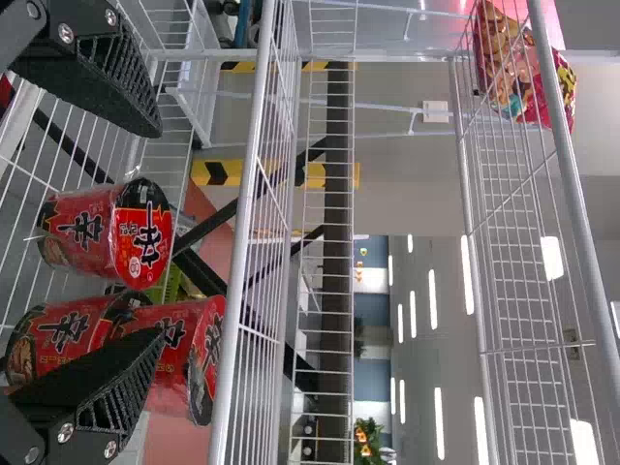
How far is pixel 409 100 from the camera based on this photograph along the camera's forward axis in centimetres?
184.8

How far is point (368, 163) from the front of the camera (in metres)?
1.745

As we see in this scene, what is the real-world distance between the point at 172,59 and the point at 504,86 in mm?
564

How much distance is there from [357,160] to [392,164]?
0.520 feet

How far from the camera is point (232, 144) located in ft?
5.944

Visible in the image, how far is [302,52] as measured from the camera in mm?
681

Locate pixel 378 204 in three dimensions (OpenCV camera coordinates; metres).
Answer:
(0.329, -0.131, 1.972)

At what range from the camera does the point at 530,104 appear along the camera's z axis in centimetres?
55.3

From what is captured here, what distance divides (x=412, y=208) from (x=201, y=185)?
42.35 inches

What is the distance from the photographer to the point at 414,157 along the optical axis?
5.692 ft

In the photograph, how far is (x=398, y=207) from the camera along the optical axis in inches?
78.75

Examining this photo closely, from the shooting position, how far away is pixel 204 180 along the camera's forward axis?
179.3 centimetres

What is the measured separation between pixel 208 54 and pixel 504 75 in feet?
1.630

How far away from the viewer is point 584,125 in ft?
5.632

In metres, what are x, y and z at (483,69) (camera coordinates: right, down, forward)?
(0.237, -0.226, 0.529)

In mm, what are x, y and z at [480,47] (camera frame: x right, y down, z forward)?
(235, -258, 533)

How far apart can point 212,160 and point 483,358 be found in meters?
1.584

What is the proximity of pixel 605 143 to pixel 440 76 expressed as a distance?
2.618 feet
